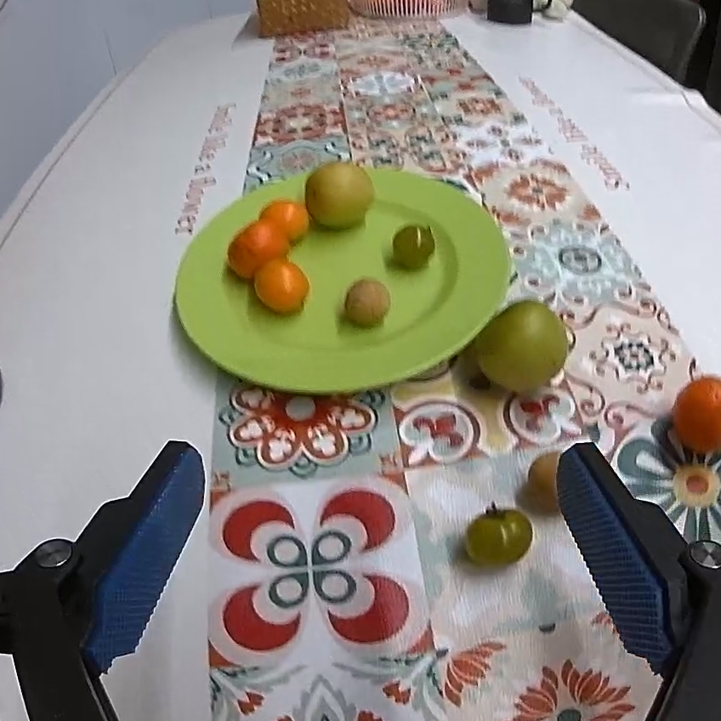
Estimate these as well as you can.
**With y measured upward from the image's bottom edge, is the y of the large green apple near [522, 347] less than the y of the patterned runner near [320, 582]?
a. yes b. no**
b.

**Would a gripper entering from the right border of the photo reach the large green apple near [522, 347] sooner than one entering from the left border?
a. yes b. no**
a.

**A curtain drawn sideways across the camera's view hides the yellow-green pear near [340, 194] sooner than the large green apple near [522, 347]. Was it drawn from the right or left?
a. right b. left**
b.

